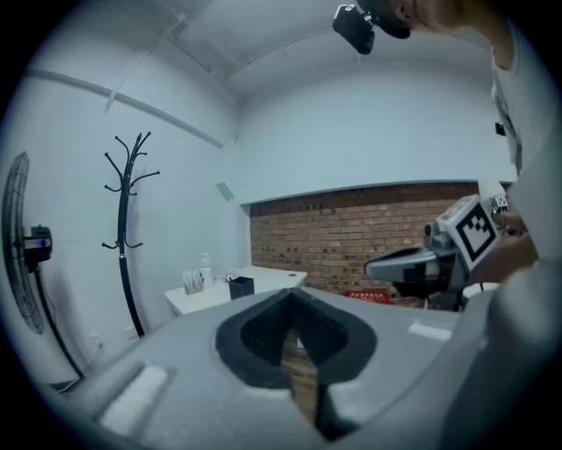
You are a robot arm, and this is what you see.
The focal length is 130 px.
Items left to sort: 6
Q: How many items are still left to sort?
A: 6 items
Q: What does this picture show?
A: It shows a fisheye view over a gripper in a room with a white table, a coat rack, a partly visible person and a second device carrying a square marker.
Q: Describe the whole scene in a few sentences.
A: A wide fisheye view shows a room with plain walls and a section of brickwork, with a dark coat rack standing on the left. A white table in the background holds a bottle, a dark box and some other small items. Gripper jaws are in the foreground, and on the right part of a person can be seen near another device with a black and white square marker.
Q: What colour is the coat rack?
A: The coat rack is black.
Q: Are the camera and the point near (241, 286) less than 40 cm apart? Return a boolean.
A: False
